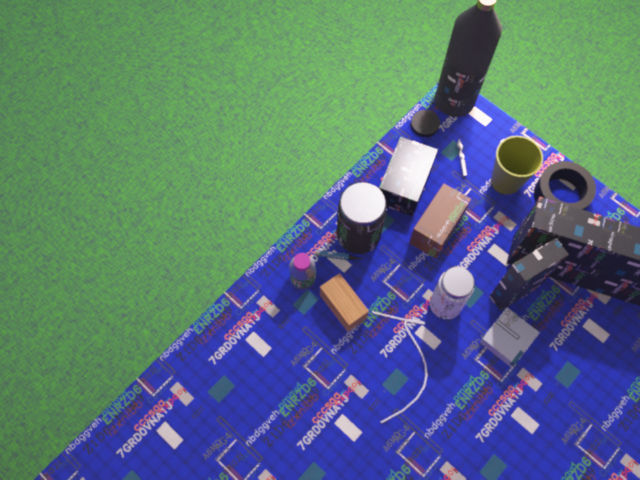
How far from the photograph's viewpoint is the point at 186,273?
2.089 meters

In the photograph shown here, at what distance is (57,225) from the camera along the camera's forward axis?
84.51 inches

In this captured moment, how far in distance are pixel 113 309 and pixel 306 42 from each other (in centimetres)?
109.8

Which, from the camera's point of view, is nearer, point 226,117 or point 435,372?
point 435,372

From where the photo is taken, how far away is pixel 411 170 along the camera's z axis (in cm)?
136.0

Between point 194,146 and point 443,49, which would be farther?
point 443,49

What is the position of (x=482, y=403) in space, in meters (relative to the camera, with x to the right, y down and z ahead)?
(0.291, 0.293, 1.262)

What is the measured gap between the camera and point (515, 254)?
1314 mm

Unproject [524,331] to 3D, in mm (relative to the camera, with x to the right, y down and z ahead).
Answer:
(373, 167, 1284)

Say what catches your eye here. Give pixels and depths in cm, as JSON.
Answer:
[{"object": "block", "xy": [343, 302], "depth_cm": 128.0}]

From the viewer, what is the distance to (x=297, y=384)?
1274mm

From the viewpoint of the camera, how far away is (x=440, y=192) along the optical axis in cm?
134.0

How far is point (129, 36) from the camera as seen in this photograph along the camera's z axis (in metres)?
2.414

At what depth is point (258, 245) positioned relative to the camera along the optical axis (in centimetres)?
212.4

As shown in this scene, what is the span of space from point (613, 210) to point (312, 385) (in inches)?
27.31

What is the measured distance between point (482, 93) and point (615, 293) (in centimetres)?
117.1

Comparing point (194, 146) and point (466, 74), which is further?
point (194, 146)

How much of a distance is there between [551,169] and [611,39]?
1.287 metres
